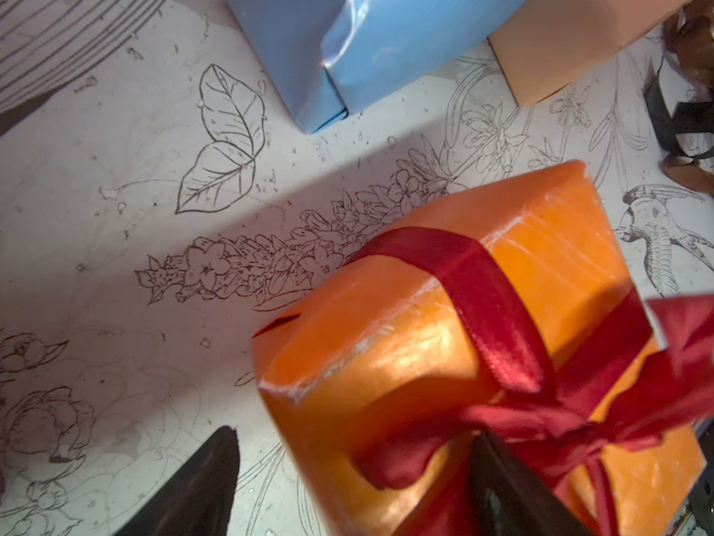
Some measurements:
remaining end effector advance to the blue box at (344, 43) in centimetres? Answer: 5.2 centimeters
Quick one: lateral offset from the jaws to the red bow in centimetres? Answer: 4.9 centimeters to the right
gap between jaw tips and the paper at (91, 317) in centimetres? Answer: 11.5 centimeters
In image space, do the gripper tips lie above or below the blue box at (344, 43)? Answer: below
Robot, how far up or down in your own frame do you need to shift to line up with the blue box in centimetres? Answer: 10.0 centimeters up
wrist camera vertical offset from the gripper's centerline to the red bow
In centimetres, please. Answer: 1.5 centimeters up
